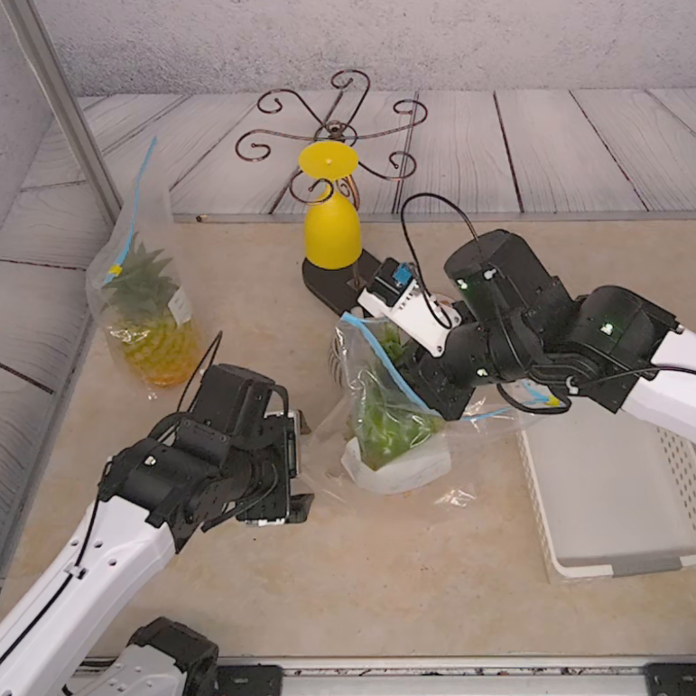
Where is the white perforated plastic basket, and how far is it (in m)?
(610, 496), 0.878 m
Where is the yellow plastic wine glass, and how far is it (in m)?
(332, 225), 0.919 m
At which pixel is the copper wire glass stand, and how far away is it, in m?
(338, 278), 1.118 m
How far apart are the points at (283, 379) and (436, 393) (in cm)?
15.4
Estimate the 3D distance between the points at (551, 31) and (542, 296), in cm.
61.2
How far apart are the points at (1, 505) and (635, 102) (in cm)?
110.6
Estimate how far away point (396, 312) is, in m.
0.61
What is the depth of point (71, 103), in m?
1.07
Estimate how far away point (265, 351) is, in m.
1.07
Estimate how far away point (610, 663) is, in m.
0.78
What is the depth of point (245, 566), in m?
0.85
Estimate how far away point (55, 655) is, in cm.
43.9
